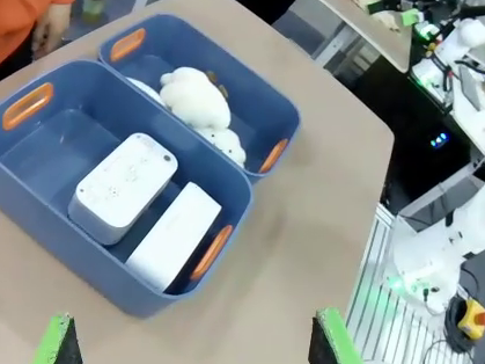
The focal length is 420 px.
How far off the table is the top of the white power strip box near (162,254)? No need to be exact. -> 3 in
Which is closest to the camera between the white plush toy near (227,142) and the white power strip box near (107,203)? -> the white power strip box
